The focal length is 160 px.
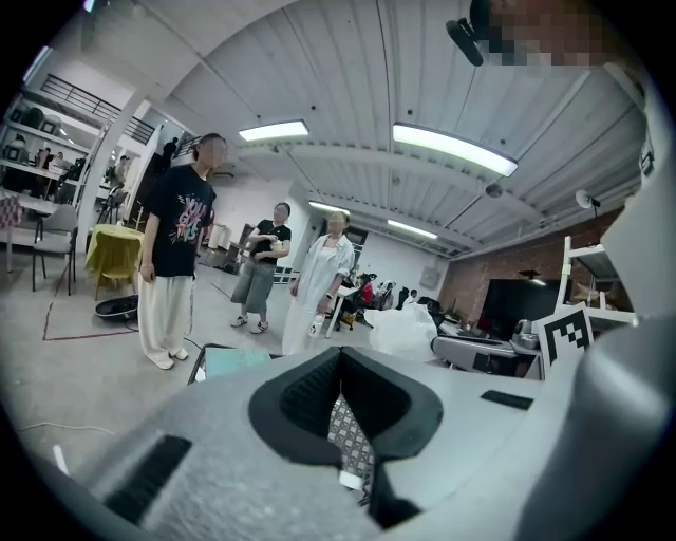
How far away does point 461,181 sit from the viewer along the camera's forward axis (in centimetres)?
168.2

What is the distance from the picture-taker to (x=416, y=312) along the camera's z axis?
21.8cm

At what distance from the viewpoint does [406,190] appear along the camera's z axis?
2775mm

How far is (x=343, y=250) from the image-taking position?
1275 mm

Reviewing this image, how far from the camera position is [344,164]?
8.651 feet

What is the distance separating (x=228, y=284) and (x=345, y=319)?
249.5 centimetres

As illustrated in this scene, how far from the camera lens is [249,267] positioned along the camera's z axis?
169.1 cm

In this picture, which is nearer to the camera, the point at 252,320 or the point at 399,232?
the point at 252,320

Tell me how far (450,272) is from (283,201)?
5284mm

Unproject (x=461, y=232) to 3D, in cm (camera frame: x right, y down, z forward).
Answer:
(307.3, -91.3, 334.4)

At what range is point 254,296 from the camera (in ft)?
5.401

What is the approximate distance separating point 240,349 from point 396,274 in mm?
4714

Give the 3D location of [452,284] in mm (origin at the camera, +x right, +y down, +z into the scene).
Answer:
(3272, 433, 3960)

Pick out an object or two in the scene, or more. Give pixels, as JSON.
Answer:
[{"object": "table", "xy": [114, 252]}]

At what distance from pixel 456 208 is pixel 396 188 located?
4.094 ft

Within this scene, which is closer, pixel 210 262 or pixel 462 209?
pixel 462 209

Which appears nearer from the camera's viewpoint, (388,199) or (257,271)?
(257,271)

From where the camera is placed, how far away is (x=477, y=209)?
221.7 cm
